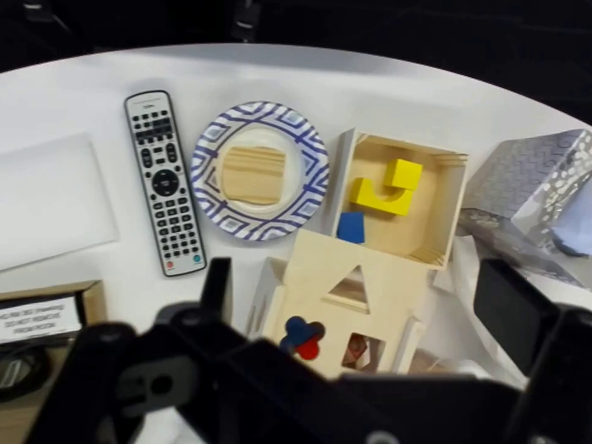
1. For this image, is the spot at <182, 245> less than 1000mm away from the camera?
Yes.
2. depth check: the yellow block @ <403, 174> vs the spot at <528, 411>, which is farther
The yellow block @ <403, 174>.
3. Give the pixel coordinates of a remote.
<165, 185>
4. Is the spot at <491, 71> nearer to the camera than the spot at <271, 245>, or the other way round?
The spot at <271, 245>.
